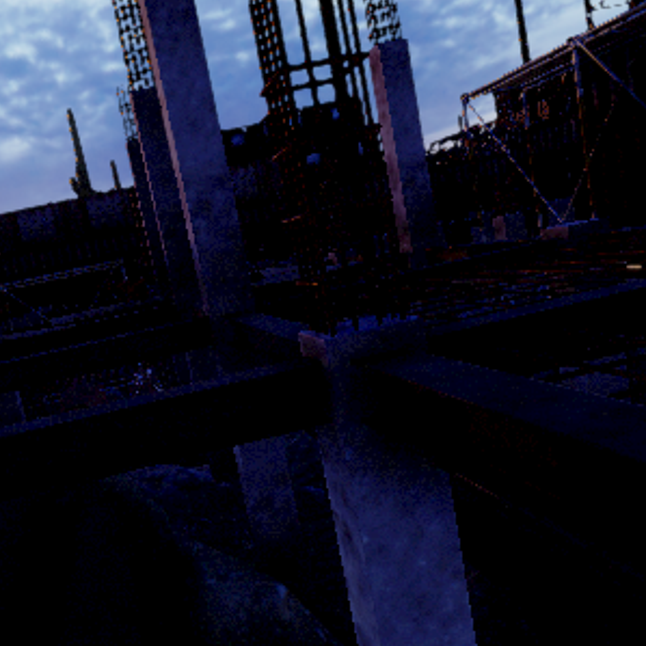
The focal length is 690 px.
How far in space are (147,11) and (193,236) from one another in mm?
2734

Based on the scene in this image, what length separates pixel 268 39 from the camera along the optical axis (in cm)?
411

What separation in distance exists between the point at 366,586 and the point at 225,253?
5390 mm

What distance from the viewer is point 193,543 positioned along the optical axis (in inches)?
372

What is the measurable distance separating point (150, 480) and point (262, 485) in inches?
291

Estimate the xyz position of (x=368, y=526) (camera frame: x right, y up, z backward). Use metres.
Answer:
(0.25, -1.24, -4.25)

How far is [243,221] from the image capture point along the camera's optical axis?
38.8 m

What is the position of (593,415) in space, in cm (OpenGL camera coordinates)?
(84, -31, -241)

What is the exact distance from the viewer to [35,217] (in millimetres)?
37545

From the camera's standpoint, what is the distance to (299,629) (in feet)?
28.5

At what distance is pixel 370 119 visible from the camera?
4.15 meters

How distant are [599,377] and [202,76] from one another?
22.4 feet

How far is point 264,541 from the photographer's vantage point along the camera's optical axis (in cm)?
928

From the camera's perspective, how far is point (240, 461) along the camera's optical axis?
30.1 feet

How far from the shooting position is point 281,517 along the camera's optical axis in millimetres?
9328

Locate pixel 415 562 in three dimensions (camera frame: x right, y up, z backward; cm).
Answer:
(55, -149, -436)

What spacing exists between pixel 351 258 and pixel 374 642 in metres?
15.5
